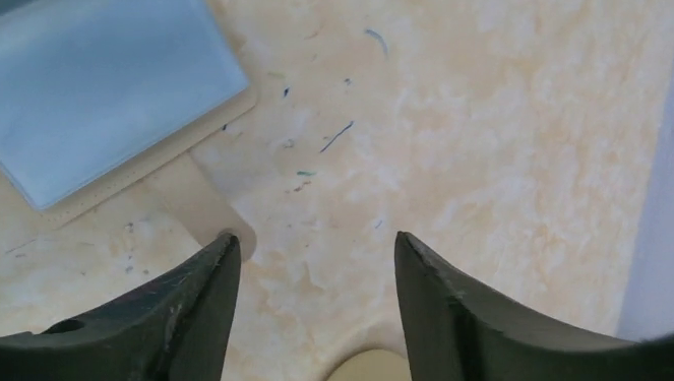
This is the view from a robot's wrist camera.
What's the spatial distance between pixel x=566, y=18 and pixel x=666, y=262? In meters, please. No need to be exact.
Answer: 0.33 m
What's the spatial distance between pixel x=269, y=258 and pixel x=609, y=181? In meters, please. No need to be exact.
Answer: 0.35 m
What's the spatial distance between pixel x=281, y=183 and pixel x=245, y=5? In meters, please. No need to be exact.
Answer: 0.09 m
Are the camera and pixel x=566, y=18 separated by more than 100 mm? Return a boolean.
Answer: true
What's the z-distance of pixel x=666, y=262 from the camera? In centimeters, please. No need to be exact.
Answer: 48 cm
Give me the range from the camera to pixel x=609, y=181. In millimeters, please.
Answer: 416 mm
